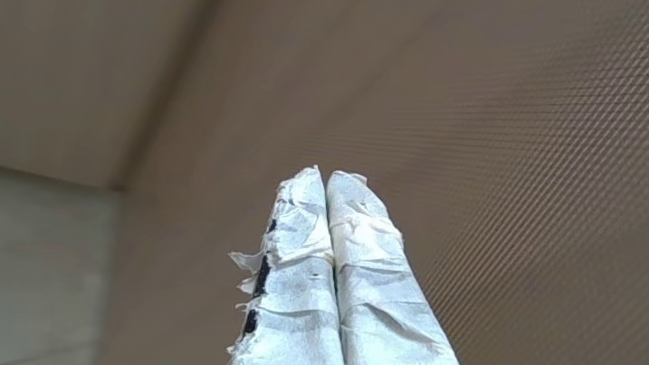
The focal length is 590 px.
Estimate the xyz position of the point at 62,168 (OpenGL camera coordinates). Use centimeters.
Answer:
(-34.6, 2.0, -74.8)

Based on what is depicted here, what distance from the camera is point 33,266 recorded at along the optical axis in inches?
29.76

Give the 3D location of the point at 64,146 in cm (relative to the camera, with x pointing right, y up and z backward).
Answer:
(-31.7, 4.5, -69.5)

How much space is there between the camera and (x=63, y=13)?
0.492 metres

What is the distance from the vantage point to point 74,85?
587 mm

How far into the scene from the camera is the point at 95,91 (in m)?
0.597

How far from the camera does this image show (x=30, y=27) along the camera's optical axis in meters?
0.508

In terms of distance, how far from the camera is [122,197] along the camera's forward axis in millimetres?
815

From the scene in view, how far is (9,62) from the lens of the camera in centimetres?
55.2

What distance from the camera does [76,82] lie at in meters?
0.583

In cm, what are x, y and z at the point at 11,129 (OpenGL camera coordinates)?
(-36.7, 6.2, -66.2)

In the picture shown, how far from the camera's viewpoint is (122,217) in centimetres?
80.3

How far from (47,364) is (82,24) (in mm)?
459
